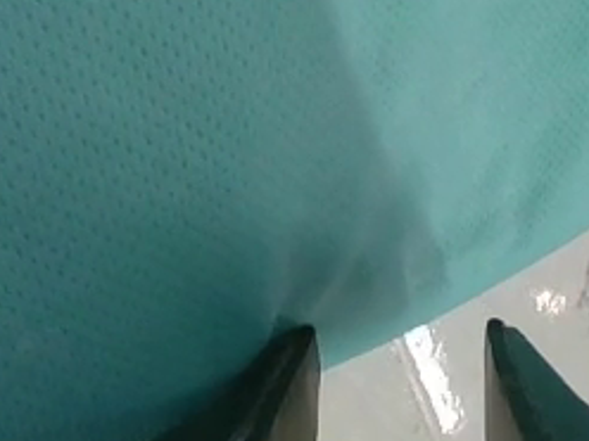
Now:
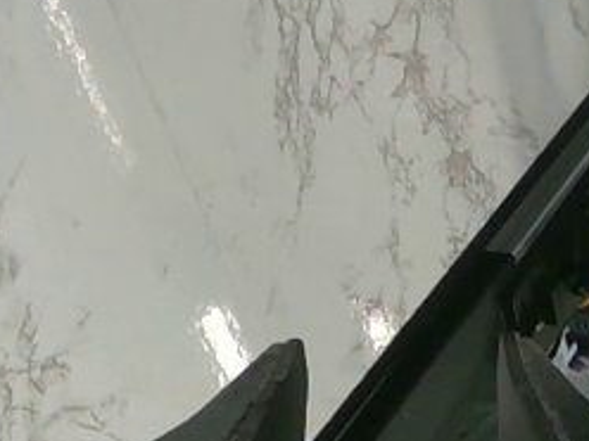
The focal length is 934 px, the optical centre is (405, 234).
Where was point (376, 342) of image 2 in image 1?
out of view
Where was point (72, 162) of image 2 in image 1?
out of view
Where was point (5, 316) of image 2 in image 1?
out of view
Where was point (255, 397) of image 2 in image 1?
on the gripper
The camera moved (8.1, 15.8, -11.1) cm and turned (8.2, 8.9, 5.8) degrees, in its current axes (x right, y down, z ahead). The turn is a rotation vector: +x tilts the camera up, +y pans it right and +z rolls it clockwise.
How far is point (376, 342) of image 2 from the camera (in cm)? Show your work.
Same point in image 1: out of view, so can't triangulate
Depth: about 46.7 cm
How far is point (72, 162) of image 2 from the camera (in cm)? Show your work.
Same point in image 1: out of view, so can't triangulate
Depth: about 30.5 cm
